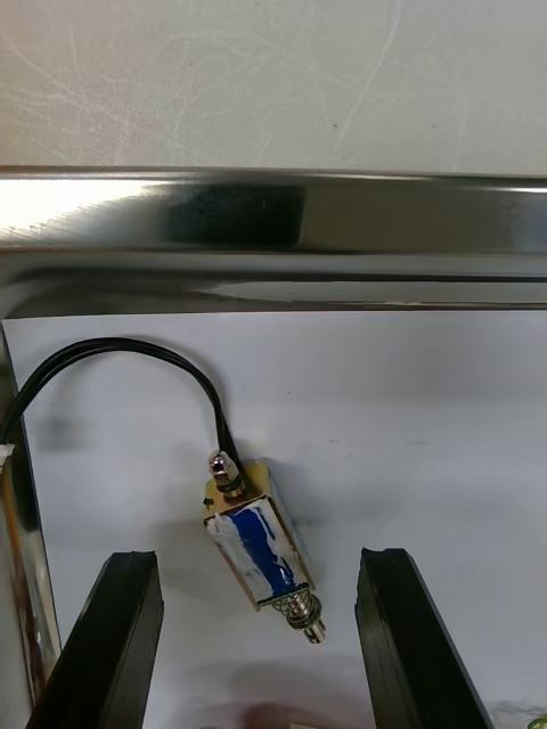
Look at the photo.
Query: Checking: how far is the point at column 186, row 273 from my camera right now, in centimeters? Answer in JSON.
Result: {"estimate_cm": 8.3}
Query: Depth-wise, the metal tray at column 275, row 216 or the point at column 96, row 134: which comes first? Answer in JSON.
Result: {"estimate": "metal tray at column 275, row 216"}
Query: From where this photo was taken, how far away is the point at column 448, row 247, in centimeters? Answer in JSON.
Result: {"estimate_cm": 6.9}
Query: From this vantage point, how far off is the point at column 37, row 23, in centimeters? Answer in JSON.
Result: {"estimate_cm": 8.4}
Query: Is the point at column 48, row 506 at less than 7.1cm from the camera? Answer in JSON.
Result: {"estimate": false}
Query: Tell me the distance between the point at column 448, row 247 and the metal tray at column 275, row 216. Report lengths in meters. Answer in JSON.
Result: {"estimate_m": 0.027}
